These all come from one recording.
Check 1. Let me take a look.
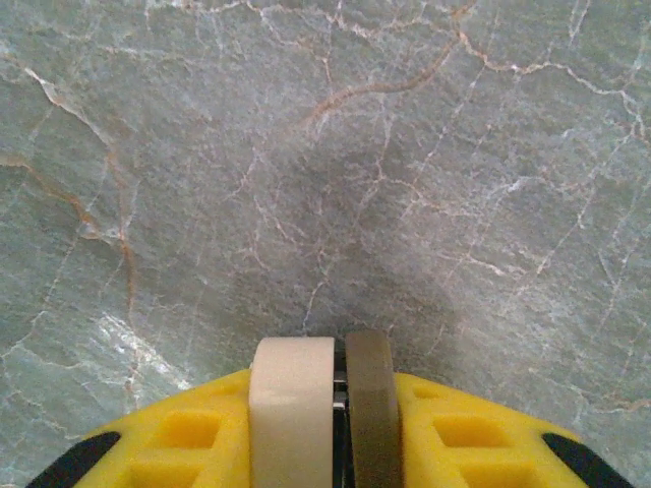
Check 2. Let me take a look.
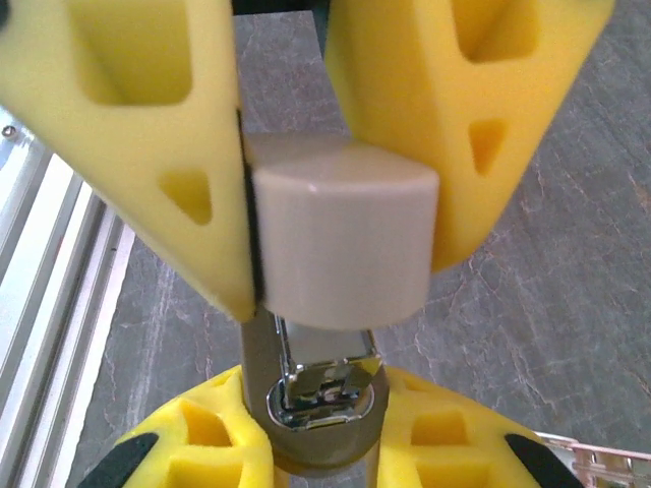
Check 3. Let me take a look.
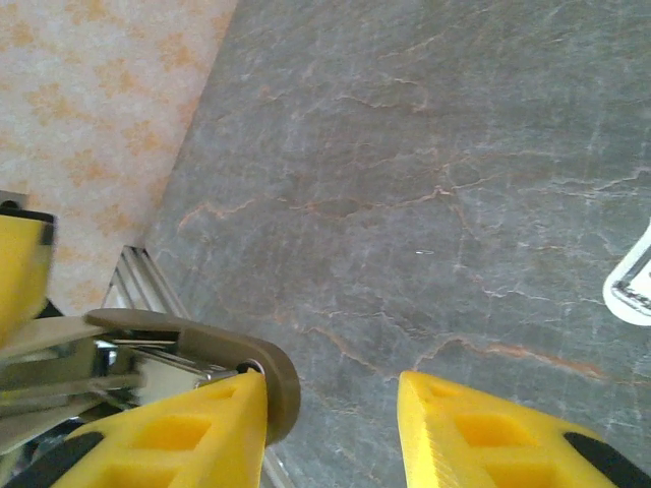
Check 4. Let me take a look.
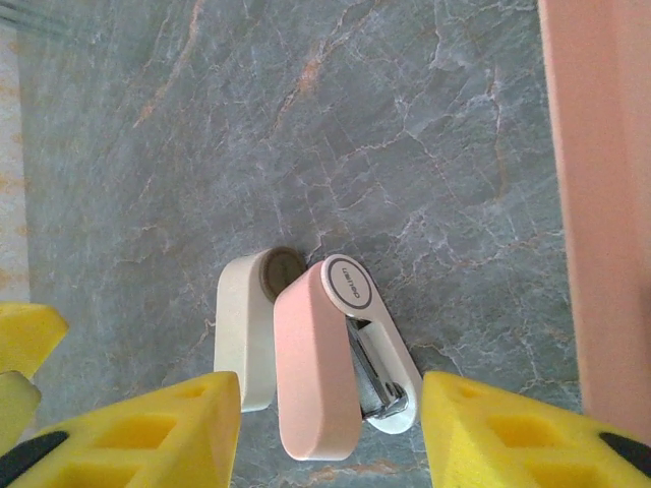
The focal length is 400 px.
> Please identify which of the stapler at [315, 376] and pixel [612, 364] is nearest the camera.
Pixel [612, 364]
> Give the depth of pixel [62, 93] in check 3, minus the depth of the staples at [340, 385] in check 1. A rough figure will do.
0.46 metres
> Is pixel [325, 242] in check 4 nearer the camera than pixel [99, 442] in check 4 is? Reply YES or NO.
NO
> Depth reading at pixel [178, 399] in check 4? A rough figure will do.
0.07 metres
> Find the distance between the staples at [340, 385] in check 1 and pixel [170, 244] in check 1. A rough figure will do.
0.05 metres
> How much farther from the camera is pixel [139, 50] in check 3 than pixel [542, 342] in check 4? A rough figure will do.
0.46 metres
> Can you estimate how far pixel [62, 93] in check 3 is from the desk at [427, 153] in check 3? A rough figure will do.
0.53 metres
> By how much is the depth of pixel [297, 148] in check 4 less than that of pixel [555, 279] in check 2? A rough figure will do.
0.10 metres
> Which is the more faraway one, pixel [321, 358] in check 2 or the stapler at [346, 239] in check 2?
Pixel [321, 358] in check 2
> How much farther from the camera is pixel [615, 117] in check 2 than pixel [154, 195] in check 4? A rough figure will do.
0.07 metres
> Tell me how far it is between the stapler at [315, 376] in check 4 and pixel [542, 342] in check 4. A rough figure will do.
0.07 metres
